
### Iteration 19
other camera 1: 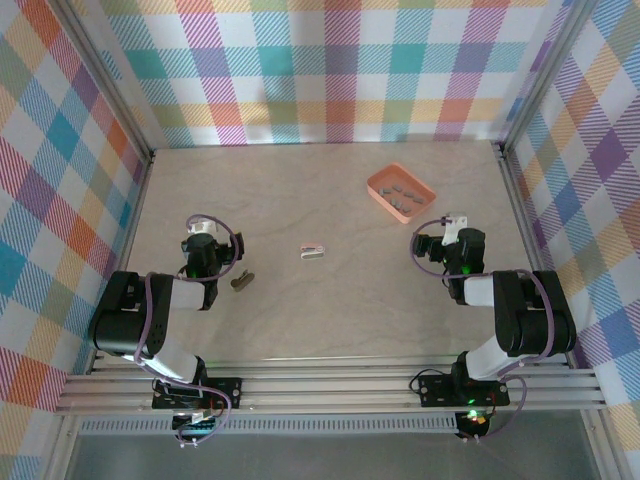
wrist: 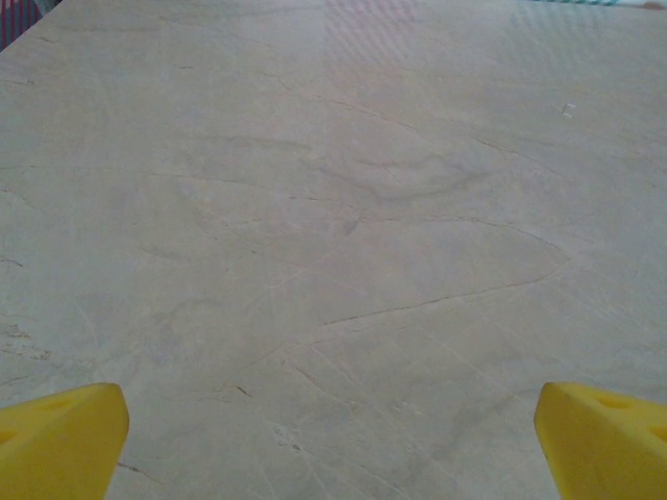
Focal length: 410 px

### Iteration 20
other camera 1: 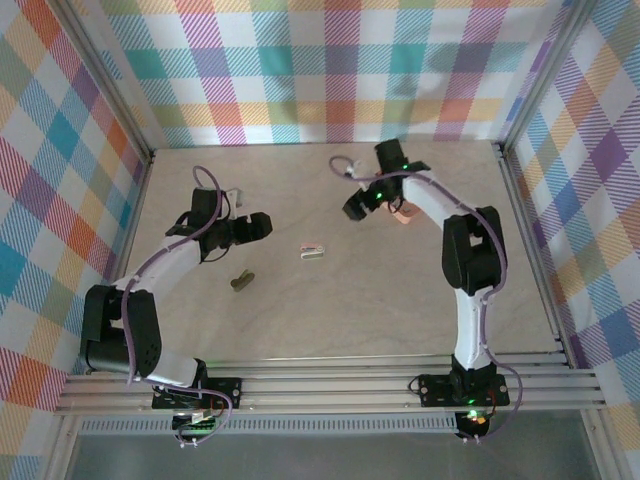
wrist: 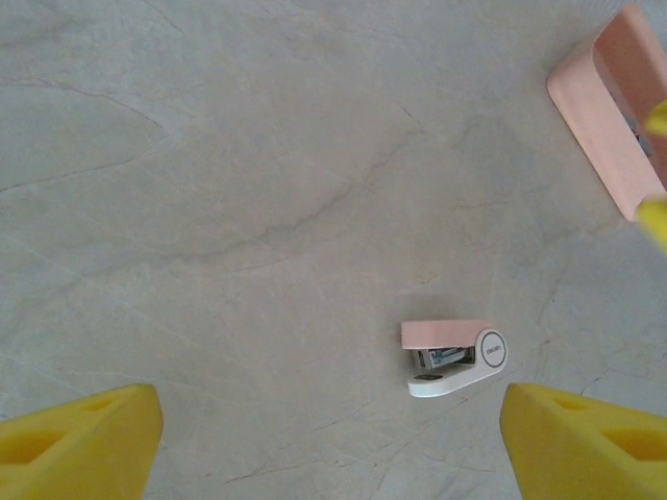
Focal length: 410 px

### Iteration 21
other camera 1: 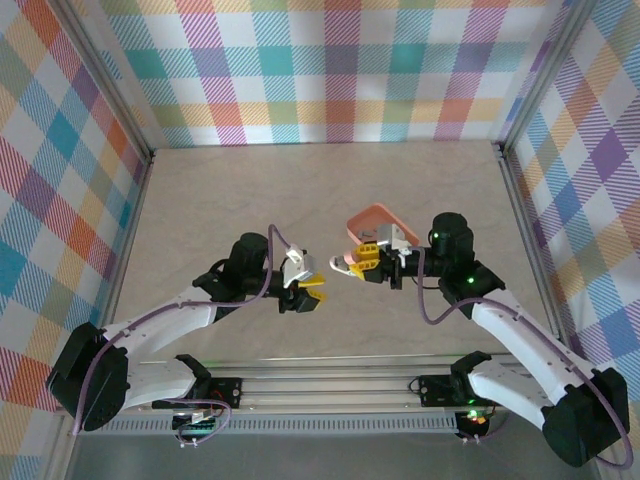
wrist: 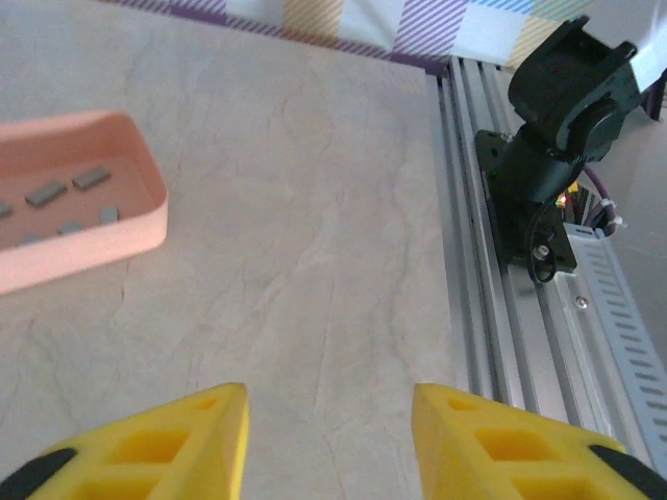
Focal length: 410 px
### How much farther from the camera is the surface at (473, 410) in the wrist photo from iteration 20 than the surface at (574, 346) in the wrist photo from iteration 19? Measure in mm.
101 mm

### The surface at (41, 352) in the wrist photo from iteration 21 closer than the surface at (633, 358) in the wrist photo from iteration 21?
yes

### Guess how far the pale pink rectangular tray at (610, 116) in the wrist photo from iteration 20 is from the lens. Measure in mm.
343 mm

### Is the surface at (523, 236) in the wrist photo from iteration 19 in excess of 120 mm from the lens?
yes

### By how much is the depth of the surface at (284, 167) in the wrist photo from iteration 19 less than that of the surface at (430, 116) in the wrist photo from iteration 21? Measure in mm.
282 mm

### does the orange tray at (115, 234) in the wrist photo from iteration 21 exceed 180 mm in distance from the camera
yes

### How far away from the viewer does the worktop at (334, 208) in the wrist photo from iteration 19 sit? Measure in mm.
203 mm

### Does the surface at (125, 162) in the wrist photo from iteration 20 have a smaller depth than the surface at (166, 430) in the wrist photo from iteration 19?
no

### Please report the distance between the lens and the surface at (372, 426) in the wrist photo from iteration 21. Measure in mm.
249 mm

